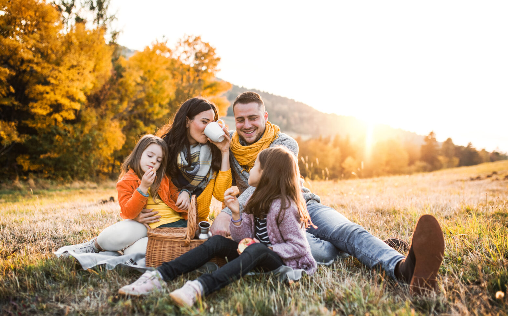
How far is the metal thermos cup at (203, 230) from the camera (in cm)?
245.3
